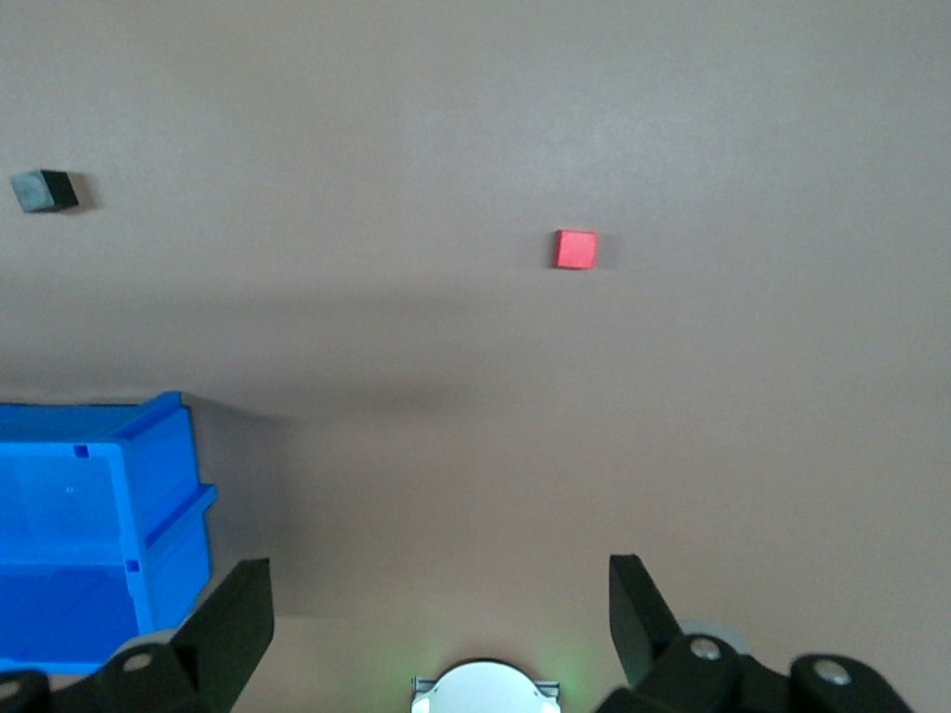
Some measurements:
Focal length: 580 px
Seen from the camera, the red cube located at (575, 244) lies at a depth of 56.4 centimeters.
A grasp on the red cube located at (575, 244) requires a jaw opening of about 3.8 centimeters.
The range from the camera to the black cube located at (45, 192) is 56.3 centimeters.
